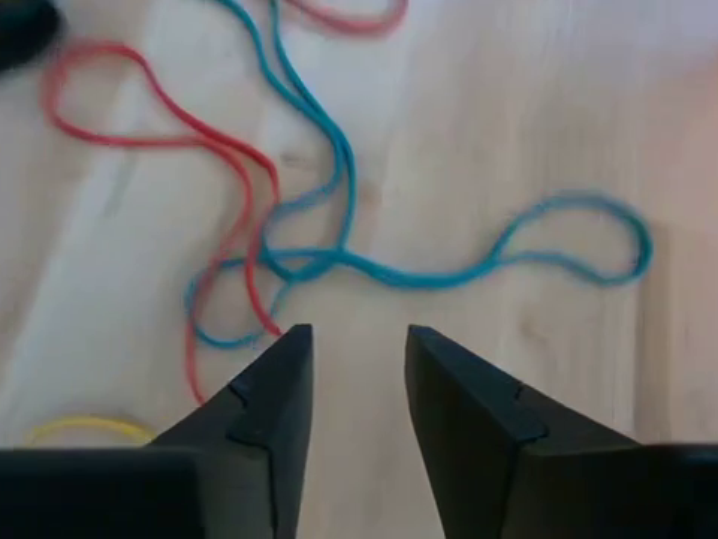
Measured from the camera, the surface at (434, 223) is 158 millimeters away.
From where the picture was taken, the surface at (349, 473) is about 133 millimeters away.
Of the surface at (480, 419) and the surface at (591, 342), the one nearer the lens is the surface at (480, 419).
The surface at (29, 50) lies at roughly 144 millimeters from the camera.
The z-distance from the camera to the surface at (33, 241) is 135 millimeters.
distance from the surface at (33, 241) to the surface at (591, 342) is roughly 170 millimeters
